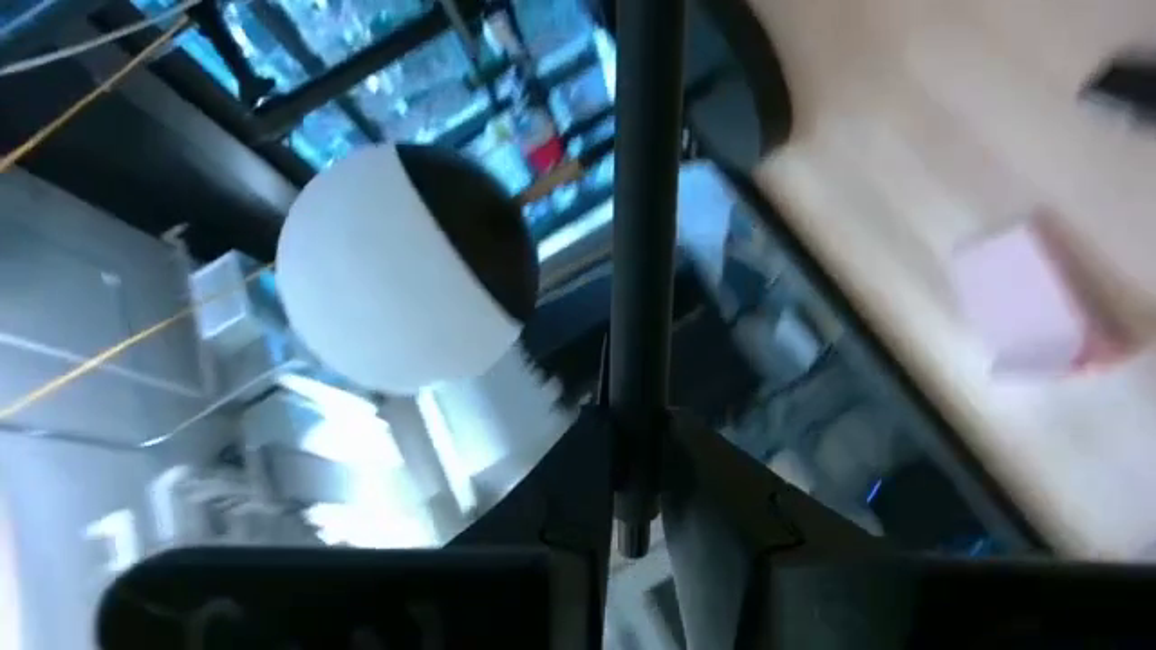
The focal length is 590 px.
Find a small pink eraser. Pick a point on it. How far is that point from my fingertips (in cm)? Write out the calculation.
Where the fingertips would meet: at (637, 433), depth ≈ 11.0 cm
Small pink eraser: at (1025, 309), depth ≈ 30.0 cm
Ahead = object depth - fingertip depth = 30.0 - 11.0 = 19.0 cm
Right of the fingertips ≈ 21.9 cm
Down from the fingertips ≈ -3.0 cm
Straight-line distance = √(ahead² + right² + down²) = √(19.0² + 21.9² + (-3.0)²) = 29.1 cm
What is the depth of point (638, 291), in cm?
9.3
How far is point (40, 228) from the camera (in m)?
3.108
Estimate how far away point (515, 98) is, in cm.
241.9
